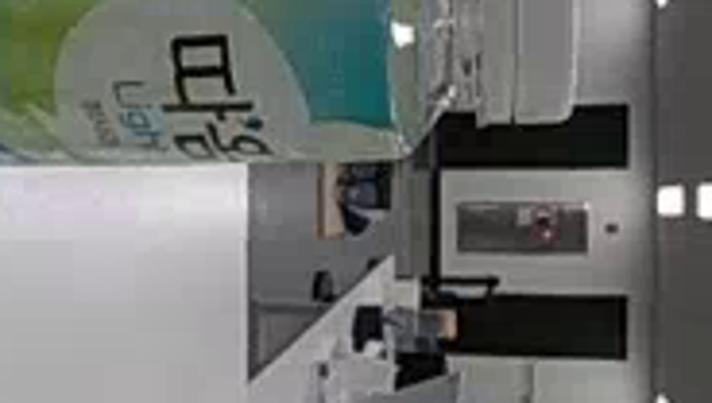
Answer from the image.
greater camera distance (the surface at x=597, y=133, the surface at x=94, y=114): The surface at x=597, y=133.
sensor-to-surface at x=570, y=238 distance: 10.3 meters.
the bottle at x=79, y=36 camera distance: 0.2 meters.
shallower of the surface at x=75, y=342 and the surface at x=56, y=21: The surface at x=56, y=21.
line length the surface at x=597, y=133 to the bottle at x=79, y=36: 10.5 meters.
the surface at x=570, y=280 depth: 10.3 meters.
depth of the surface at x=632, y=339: 10.1 meters.
